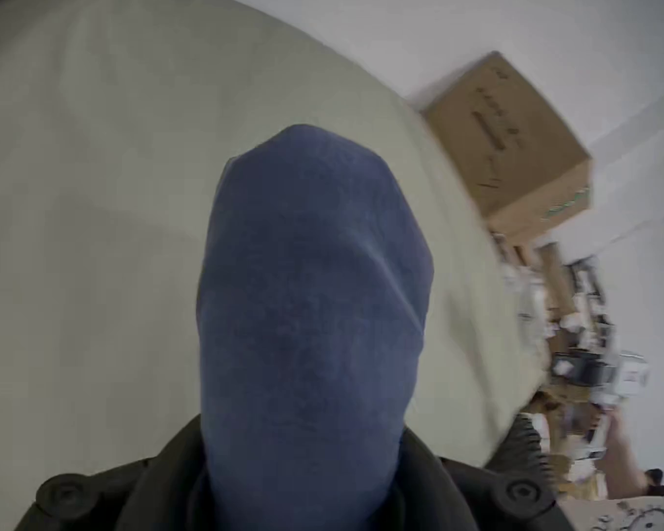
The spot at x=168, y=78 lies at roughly 10.0 inches from the camera.
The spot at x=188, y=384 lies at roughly 6.2 inches from the camera.
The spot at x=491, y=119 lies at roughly 35.5 inches from the camera.
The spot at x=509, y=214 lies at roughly 35.1 inches from the camera.
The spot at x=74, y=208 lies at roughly 5.6 inches from the camera.
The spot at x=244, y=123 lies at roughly 11.9 inches from the camera.
